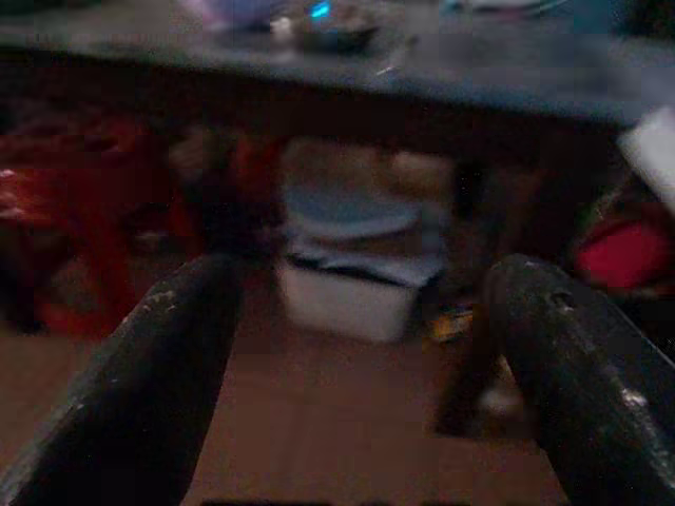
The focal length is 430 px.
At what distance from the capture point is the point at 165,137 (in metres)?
0.851

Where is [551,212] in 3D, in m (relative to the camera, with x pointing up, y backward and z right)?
(0.045, -0.493, 0.238)

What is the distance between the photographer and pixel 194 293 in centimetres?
7.6

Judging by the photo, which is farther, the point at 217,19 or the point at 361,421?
the point at 361,421

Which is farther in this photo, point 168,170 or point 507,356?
point 168,170

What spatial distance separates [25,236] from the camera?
0.805 m

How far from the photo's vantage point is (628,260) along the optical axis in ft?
2.689

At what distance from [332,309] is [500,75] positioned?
0.590 meters

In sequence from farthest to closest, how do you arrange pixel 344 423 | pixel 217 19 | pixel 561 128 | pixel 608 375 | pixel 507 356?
pixel 344 423, pixel 217 19, pixel 561 128, pixel 507 356, pixel 608 375

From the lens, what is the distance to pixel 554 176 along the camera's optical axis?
464 millimetres

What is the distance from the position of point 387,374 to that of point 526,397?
872 mm

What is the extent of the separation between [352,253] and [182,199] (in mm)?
367

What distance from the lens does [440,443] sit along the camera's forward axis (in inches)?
32.58

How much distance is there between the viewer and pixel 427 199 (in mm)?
945

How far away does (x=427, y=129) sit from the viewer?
17.83 inches

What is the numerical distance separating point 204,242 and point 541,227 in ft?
2.406

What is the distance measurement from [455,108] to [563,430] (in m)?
0.408

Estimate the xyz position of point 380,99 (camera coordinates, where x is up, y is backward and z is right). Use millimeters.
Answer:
(154, -437, 38)

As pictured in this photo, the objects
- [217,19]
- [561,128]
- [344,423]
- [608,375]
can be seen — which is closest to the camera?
[608,375]

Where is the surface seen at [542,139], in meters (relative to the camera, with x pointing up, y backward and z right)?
(0.114, -0.438, 0.203)

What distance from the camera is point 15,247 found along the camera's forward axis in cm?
80.2

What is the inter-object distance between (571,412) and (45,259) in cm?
102.1
